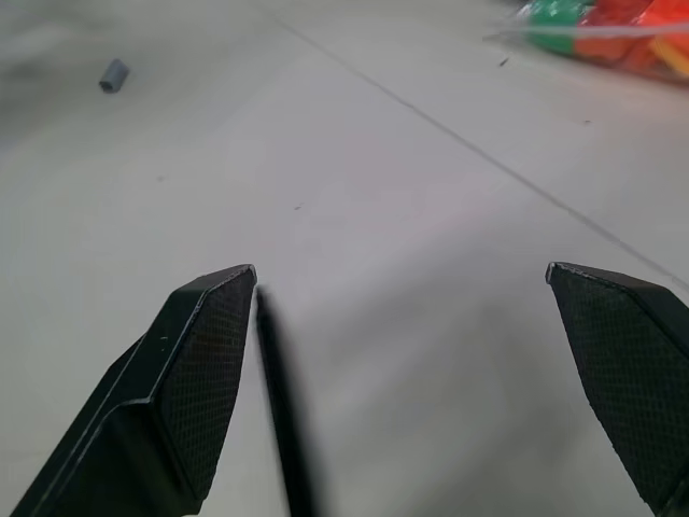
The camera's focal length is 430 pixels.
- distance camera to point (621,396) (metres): 0.075
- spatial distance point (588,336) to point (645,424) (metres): 0.021
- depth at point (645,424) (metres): 0.069
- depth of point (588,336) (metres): 0.086
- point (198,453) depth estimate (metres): 0.068
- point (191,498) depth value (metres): 0.068
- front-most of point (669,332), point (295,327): point (669,332)
